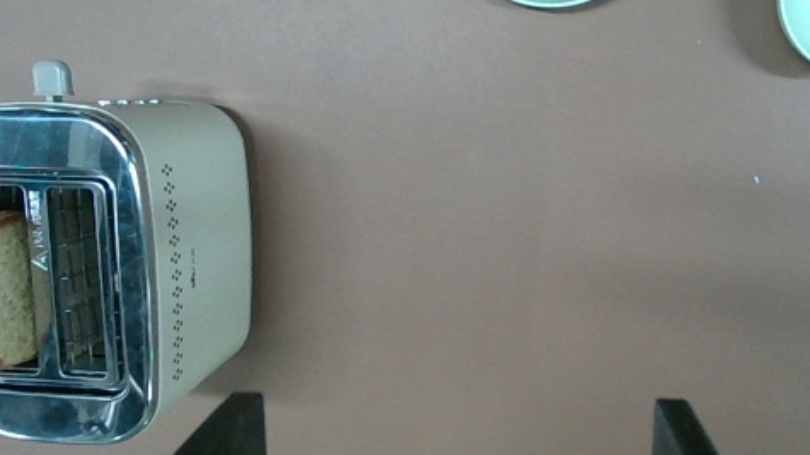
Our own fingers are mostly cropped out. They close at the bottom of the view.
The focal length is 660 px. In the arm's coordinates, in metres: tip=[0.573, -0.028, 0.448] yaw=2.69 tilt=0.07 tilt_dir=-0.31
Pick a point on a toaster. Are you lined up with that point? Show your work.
Toaster: pixel (154, 263)
Spot straight below the gripper: (527, 203)
Offset right in the image ≈ -0.262 m
Offset up in the image ≈ -0.018 m
Image right, in the arm's axes = (cos(yaw), sin(yaw)) = (cos(2.69), sin(2.69)) = (-0.900, 0.436)
Image up, in the arm's axes = (-sin(yaw), cos(yaw)) = (-0.436, -0.900)
Move = offset right * image right + offset up * image up = -0.262 * (-0.900, 0.436) + (-0.018) * (-0.436, -0.900) = (0.244, -0.098) m
Target = tip + move = (0.573, -0.028) + (0.244, -0.098) = (0.817, -0.126) m
Length of the move = sqrt(0.244^2 + (-0.098)^2) = 0.263 m
Lined up (within 0.02 m)? 0.263 >= 0.02, so no
